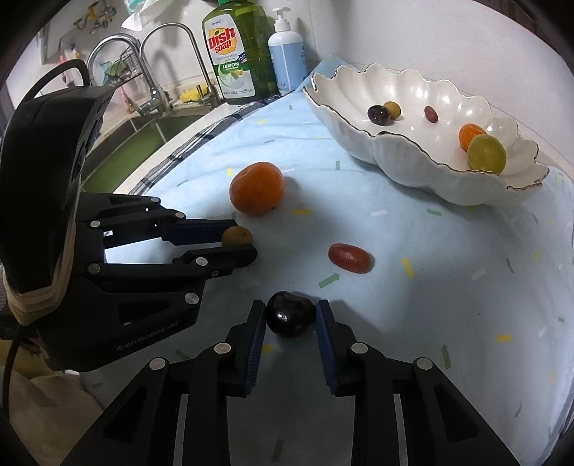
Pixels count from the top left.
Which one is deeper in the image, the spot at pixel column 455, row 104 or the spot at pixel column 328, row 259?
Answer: the spot at pixel column 455, row 104
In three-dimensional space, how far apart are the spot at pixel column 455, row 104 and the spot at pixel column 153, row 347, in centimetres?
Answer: ~45.4 centimeters
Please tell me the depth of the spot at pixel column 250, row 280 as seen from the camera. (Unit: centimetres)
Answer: ~15.0 centimeters
